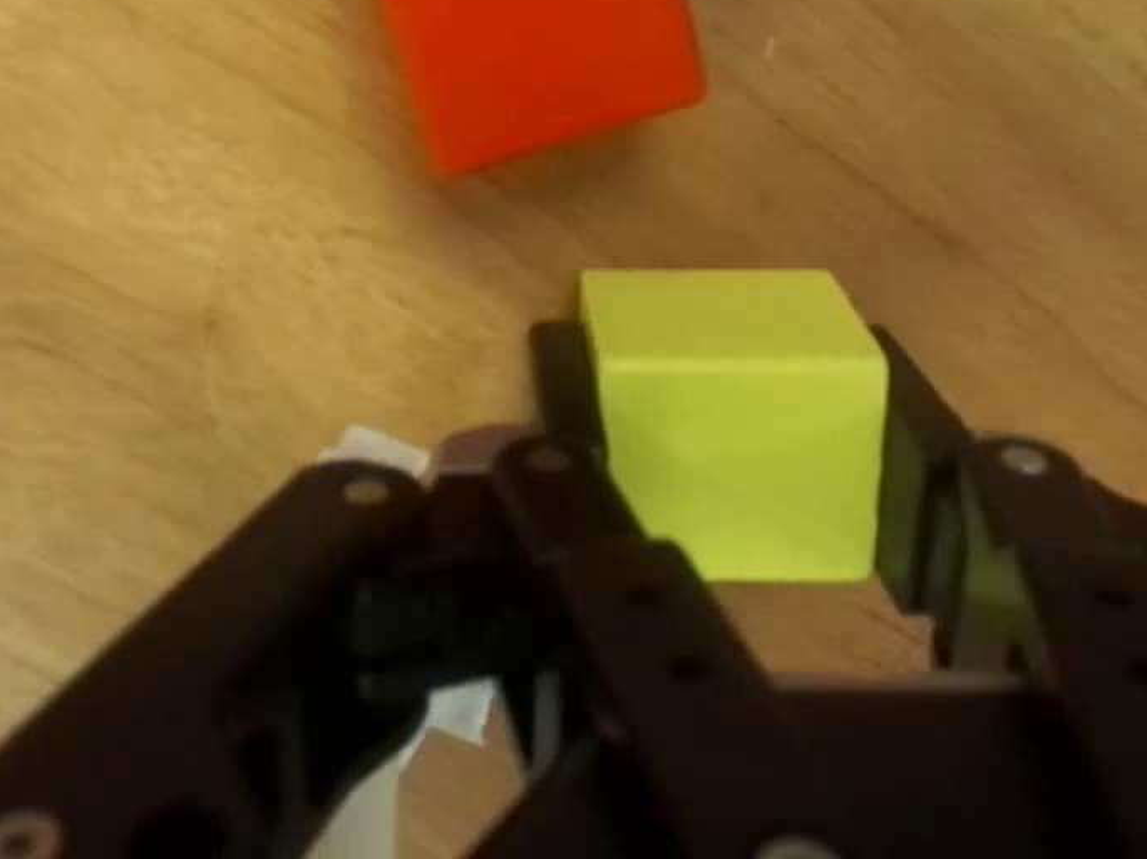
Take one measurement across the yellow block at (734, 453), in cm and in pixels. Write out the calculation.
Physical span ≈ 4.1 cm
Edges: (734, 270), (734, 583)
Apparent span = 583 - 270 = 313 px
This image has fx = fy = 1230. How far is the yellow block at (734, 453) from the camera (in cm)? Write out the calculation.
Depth = focal length · physical span / apparent span = 1230 · 4.1 / 313 = 16.1 cm
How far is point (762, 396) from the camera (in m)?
0.146
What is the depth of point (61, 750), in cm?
8.6
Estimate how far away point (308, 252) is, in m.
0.167
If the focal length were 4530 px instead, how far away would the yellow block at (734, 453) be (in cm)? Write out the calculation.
Depth = focal length · physical span / apparent span = 4530 · 4.1 / 313 = 59.3 cm
